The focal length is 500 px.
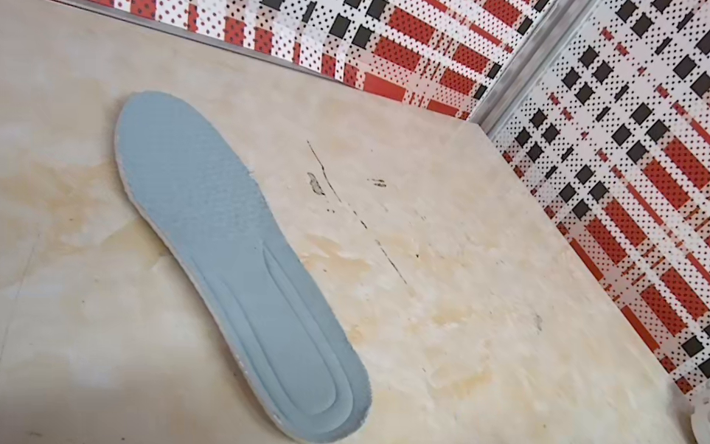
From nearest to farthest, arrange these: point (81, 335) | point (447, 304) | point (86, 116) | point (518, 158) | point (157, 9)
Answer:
point (81, 335), point (86, 116), point (447, 304), point (157, 9), point (518, 158)

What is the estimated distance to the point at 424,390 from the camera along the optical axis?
30.6 centimetres

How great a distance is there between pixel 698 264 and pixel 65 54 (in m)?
0.64

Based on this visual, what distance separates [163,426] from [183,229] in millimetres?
107

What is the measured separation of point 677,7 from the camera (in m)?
0.58

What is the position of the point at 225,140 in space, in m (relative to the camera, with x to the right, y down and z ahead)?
(-0.083, -0.049, 0.364)

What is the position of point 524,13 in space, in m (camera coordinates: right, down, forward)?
(0.231, -0.257, 0.667)

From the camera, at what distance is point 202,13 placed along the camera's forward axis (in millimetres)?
495

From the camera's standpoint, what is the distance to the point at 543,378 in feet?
1.26

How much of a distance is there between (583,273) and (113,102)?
0.50m

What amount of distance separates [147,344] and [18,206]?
84 mm

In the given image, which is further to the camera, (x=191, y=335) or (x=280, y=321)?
(x=280, y=321)

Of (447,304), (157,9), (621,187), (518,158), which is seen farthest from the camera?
(518,158)

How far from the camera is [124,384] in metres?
0.22

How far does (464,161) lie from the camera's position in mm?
600

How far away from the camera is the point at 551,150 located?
69.9 cm

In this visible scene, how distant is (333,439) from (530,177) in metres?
0.57

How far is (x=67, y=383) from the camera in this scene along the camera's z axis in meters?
0.21

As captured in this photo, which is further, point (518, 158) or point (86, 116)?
point (518, 158)

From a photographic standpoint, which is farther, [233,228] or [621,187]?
[621,187]

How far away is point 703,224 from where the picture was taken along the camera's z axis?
550 mm

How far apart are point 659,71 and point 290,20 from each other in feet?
1.47

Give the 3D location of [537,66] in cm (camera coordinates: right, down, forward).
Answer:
(26.6, -20.6, 70.6)
